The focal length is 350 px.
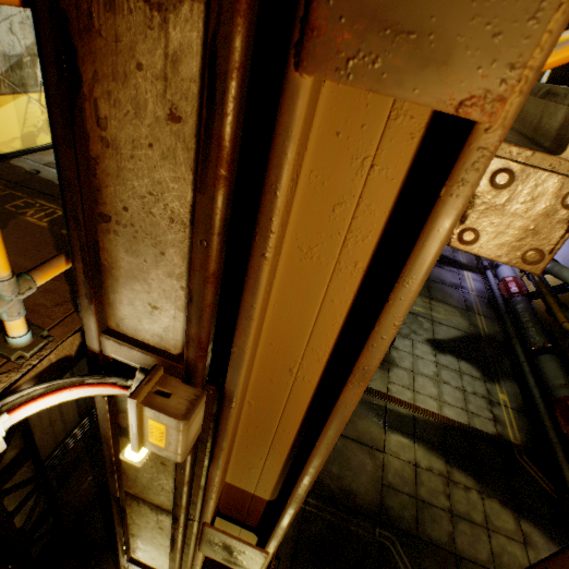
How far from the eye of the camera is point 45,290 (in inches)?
73.4

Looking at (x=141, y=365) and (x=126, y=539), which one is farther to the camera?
(x=126, y=539)

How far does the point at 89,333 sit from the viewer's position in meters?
1.55

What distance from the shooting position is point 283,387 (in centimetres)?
160

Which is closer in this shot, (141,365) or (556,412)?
(141,365)

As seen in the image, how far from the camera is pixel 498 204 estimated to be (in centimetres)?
154

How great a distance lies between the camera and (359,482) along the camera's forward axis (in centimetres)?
759

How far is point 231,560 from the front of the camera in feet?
7.82

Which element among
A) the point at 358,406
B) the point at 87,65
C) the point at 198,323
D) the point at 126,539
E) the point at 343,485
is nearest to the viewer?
the point at 87,65

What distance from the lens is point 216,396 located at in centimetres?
165

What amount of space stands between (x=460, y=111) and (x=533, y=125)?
4.75 feet

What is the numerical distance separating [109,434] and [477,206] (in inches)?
89.6

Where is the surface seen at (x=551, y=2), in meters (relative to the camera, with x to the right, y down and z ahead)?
(0.46, -0.49, 0.60)

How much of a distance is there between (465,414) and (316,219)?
10.6 m

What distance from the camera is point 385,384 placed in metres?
9.97

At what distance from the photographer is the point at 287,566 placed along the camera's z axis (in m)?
6.15

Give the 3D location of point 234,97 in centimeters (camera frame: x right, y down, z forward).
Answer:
(-13, -47, 87)

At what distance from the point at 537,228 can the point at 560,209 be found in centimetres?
11

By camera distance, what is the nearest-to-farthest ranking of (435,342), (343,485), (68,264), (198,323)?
(198,323) < (68,264) < (343,485) < (435,342)

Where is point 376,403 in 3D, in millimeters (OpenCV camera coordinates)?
(2426, 3155, 9351)

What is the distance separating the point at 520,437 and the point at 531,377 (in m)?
2.43

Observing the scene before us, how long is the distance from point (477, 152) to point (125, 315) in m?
1.41

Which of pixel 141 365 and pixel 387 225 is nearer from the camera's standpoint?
pixel 387 225
